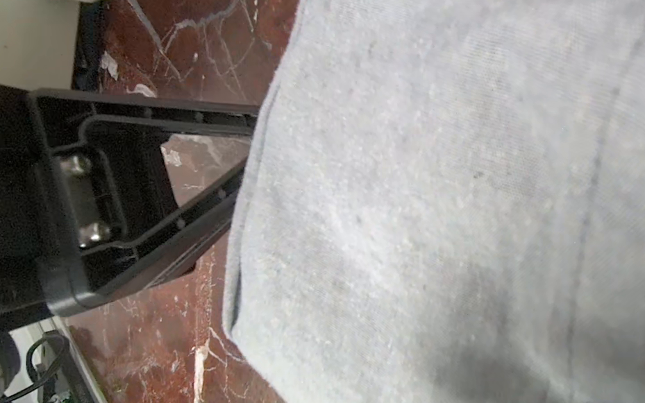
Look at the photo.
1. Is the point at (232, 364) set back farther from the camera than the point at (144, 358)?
no
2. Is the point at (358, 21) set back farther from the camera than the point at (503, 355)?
yes
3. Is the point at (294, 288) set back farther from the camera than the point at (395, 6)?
yes
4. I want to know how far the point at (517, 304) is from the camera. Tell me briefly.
Estimated at 9.7 cm.
